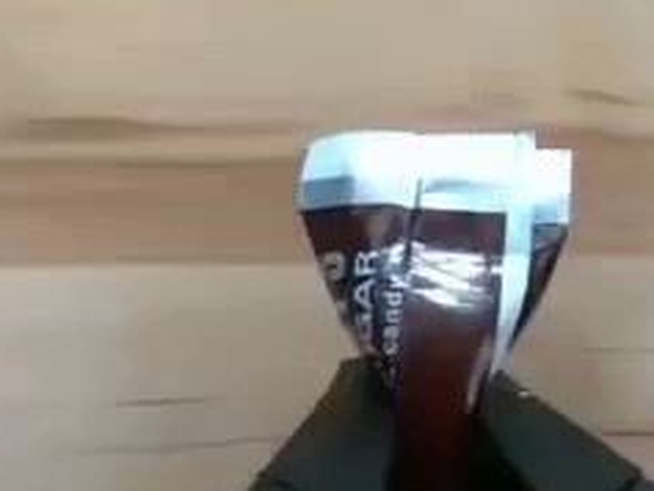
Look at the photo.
So is the spot at 304,45 further from the camera than 2.3 inches, would you say?

Yep

Looking at this photo, would you say the maroon-brown candy at pixel 426,263 is nearer to the camera than the spot at 329,114?

Yep

Tell me the distance from the viewpoint to the spot at 222,97. Round it. Tell me briefly.

Estimated at 5 inches.

camera to the spot at 4,144 distance pls
Round it. Tell me briefly.

Depth: 5 inches.

Does the spot at 511,434 fall at a range of less than 1.4 inches from the camera?

Nope

